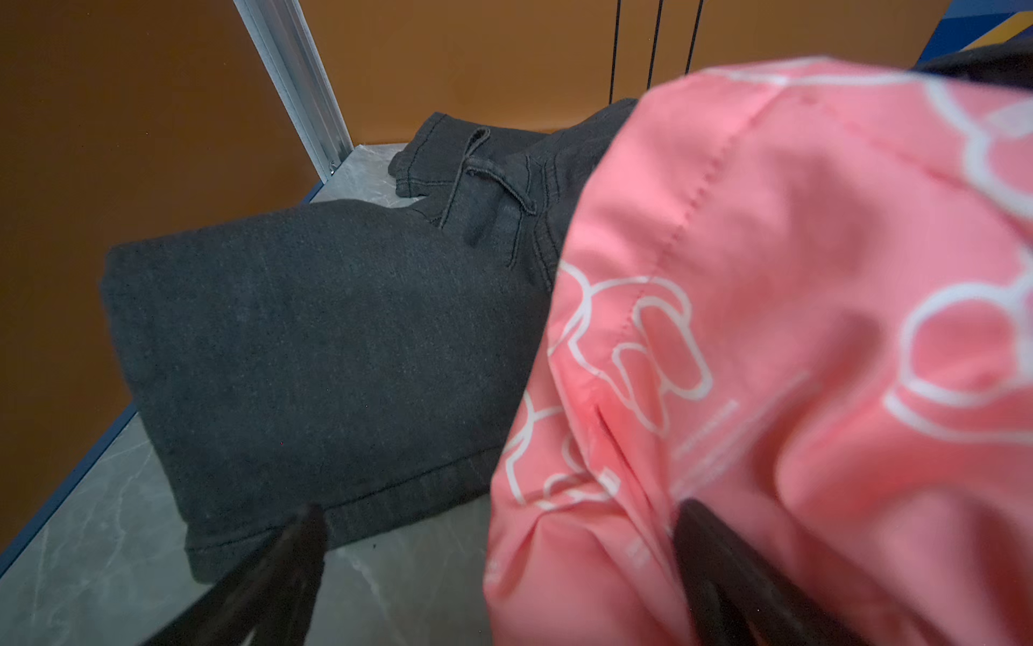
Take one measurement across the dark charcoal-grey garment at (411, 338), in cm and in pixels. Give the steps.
Real span: about 13.6 cm
Opposite edges: (364, 202), (468, 499)
Span in pixels = sqrt((468 - 364)^2 + (499 - 202)^2) = 315 px
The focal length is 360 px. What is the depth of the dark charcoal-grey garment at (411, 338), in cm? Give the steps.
Depth = focal length * real span / span in pixels = 360 * 13.6 / 315 = 15.5 cm
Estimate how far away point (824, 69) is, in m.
0.061
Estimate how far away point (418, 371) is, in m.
0.154
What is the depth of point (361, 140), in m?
0.464
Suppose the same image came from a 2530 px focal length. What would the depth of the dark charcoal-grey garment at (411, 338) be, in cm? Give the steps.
Depth = focal length * real span / span in pixels = 2530 * 13.6 / 315 = 109.2 cm
